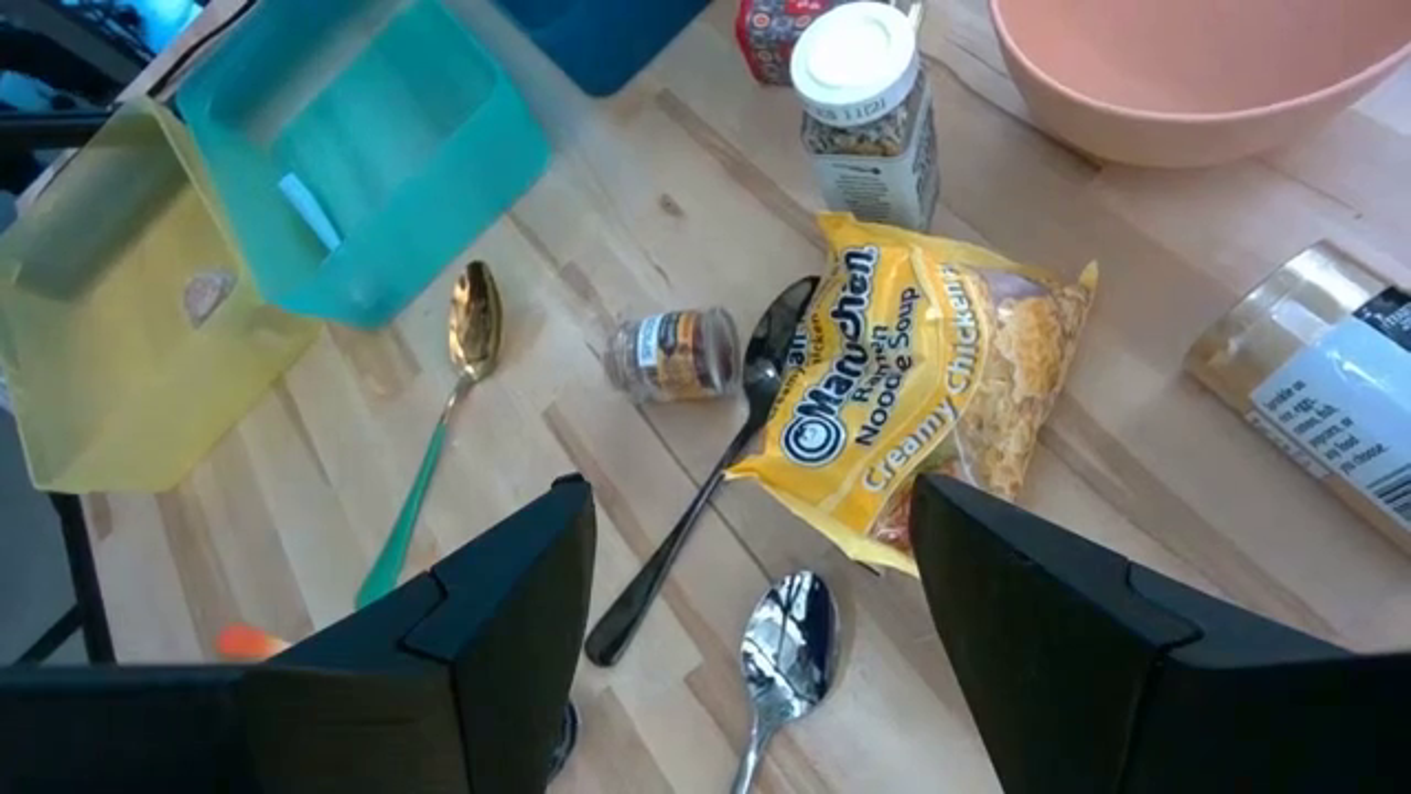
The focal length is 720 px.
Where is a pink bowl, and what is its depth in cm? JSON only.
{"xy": [1173, 84], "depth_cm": 30.8}
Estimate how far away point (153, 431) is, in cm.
43.9
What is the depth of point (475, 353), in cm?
39.6
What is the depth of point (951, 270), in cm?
27.4
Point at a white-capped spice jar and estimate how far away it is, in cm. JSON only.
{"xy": [854, 67], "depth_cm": 25.1}
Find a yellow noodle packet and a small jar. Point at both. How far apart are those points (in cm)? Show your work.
Yellow noodle packet: at (938, 334), depth: about 26.0 cm
Small jar: at (673, 351), depth: about 32.1 cm
Difference in the image plane: about 9.8 cm
Depth difference = 32.1 - 26.0 = 6.1 cm
Distance = sqrt(difference in the image plane^2 + depth difference^2) = sqrt(9.8^2 + 6.1^2) = 11.5 cm
